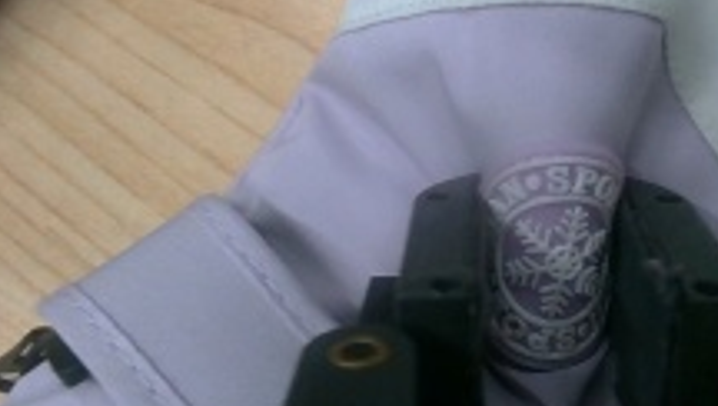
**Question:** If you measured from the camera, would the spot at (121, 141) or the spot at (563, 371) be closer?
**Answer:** The spot at (563, 371).

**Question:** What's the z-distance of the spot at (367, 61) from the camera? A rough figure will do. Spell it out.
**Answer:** Eleven centimetres.

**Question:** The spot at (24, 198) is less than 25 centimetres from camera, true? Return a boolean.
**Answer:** True

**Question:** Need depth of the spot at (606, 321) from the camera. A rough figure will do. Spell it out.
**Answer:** Nine centimetres.

